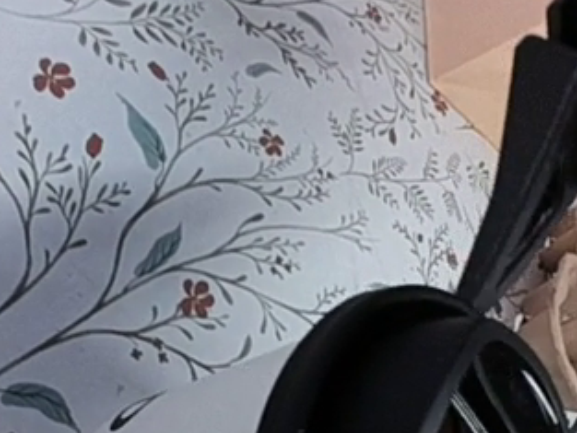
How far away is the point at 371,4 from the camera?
395 mm

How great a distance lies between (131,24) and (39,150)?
0.248 ft

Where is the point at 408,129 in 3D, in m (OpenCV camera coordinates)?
(0.072, -0.053, 0.374)

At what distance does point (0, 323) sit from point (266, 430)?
11.0 cm

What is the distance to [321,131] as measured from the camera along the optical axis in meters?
0.311

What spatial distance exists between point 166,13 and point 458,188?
22.0 cm

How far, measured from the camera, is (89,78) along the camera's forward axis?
0.732ft

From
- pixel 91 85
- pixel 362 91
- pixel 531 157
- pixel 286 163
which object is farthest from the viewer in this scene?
pixel 362 91

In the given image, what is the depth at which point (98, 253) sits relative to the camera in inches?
8.00

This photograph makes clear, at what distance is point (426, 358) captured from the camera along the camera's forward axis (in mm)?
105

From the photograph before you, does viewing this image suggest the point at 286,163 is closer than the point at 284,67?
Yes

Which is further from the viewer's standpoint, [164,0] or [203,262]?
[164,0]

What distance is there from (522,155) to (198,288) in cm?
12.6

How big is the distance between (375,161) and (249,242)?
11.2 centimetres

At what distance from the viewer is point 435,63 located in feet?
1.366

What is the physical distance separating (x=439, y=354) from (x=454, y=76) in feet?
1.096

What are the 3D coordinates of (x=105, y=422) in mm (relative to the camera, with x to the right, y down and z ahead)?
(-56, 63, 179)

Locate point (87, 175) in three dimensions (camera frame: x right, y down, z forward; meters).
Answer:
(-0.069, -0.015, 0.210)

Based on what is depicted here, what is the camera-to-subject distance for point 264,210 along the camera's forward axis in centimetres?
26.5

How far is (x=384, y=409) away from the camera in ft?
0.323

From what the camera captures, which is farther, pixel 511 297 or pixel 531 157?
pixel 511 297

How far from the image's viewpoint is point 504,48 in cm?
37.8

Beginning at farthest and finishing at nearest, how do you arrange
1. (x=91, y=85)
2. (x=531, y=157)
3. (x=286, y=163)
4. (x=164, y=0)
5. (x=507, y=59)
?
(x=507, y=59), (x=286, y=163), (x=164, y=0), (x=91, y=85), (x=531, y=157)
